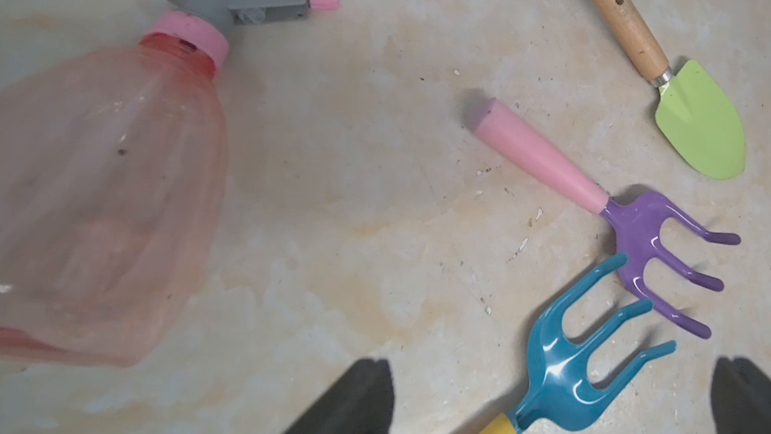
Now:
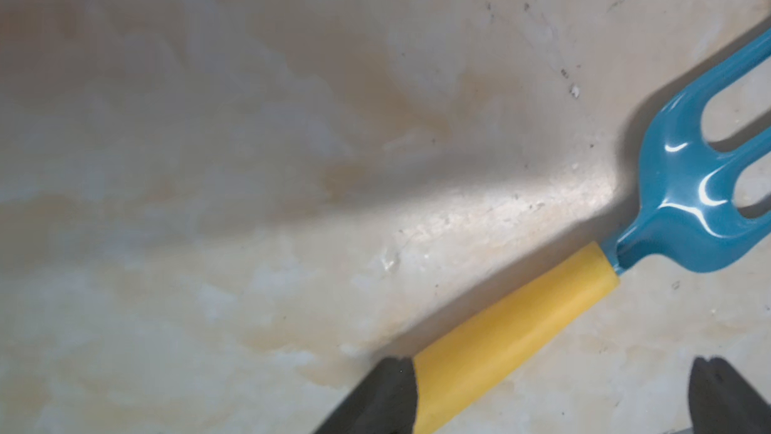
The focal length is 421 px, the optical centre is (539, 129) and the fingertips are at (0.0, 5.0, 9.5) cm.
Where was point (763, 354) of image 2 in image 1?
out of view
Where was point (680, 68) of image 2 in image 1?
[547, 294]
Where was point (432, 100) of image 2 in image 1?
[403, 320]
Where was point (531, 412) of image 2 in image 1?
out of view
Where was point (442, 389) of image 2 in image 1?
out of view
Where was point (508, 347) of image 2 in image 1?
out of view
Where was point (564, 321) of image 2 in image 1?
out of view
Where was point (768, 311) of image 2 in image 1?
out of view
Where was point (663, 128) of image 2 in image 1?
[540, 330]
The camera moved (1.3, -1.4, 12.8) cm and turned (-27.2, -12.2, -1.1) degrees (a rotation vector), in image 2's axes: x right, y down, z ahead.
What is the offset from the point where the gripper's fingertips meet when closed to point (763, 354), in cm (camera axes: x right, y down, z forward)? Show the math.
Match in image 1: out of view, so can't triangulate
Depth ≈ 19.3 cm
Right of the camera ≈ 10.2 cm
Down from the camera ≈ 9.6 cm
From the fingertips = (right, down, depth) − fingertips = (10.2, 9.6, 19.3) − (0.0, 5.0, 9.5) = (10.2, 4.6, 9.8) cm
Would closing now pinch that exact spot? no
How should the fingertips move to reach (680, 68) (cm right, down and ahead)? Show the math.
Match in image 1: (547, 294)
Lens distortion: small
With the camera's turn undone = (547, 294) rotated by (27.2, 12.2, 1.1) degrees = (635, 88)
Parallax in x = 635 − 680 = -45 px
Pixels from centre = 635 − 539 = 96 px
Depth = (focal length × move right − pixels from centre × move ahead) / parallax = (421 × 1.3 − 96 × 12.8) / (-45) = (547.3 − 1228.8) / (-45) = -681.5 / (-45) = 15.1 cm
Right of the camera = (x − centre x) × depth / focal length = (680 − 539) × 15.1 / 421 = 5.1 cm
Down from the camera = (y − centre y) × depth / focal length = (68 − 129) × 15.1 / 421 = -2.2 cm
From the fingertips = (right, down, depth) − fingertips = (5.1, -2.2, 15.1) − (0.0, 5.0, 9.5) = (5.1, -7.2, 5.6) cm
Would closing now pinch that exact spot? no
